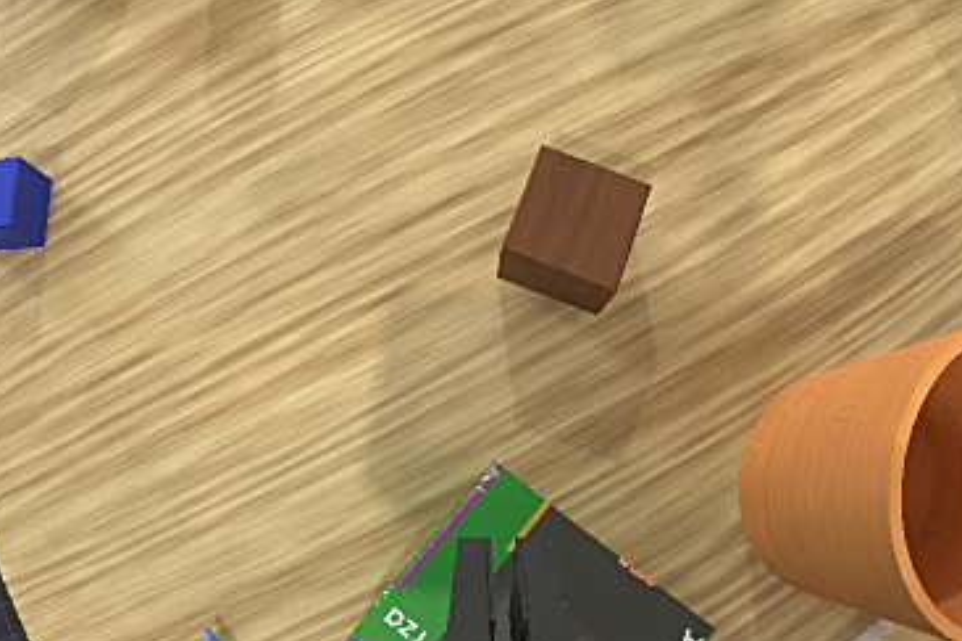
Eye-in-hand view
the box at pixel (595, 600) distance (gripper tips) ... 7.6 cm
the block at pixel (3, 203) distance (gripper tips) ... 20.5 cm
the cube at pixel (574, 229) distance (gripper tips) ... 11.2 cm
the point at (929, 235) distance (gripper tips) ... 21.5 cm
